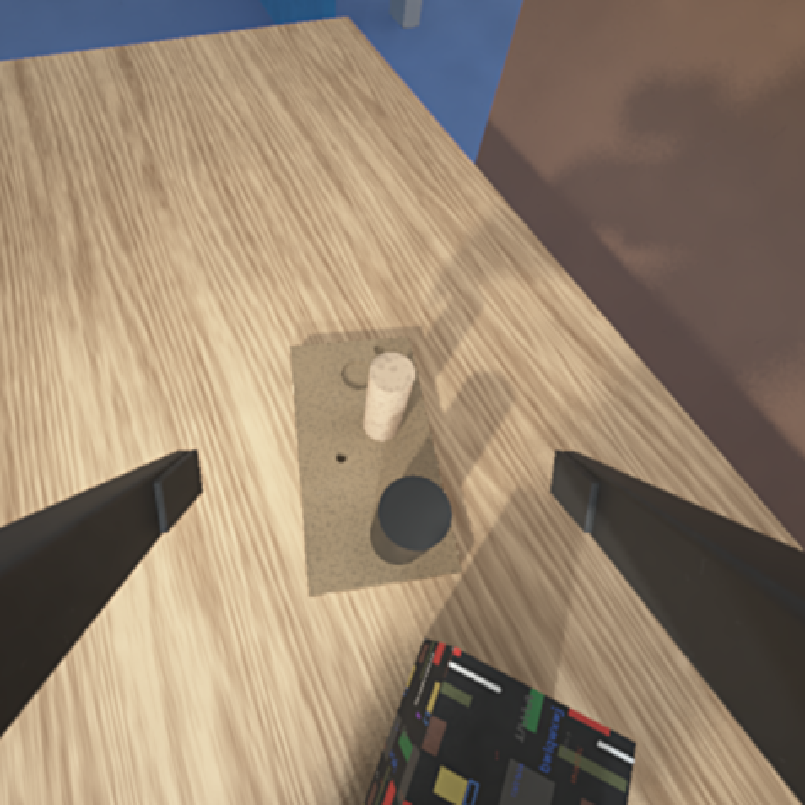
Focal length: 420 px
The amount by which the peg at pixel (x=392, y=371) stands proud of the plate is 0.06 m.
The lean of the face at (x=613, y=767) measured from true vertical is 90°.
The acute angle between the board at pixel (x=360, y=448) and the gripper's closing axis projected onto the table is 81°.
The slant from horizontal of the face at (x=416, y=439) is 0°.
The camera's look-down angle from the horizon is 62°.
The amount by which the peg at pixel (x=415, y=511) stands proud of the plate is 0.06 m.
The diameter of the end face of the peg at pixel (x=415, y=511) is 0.03 m.
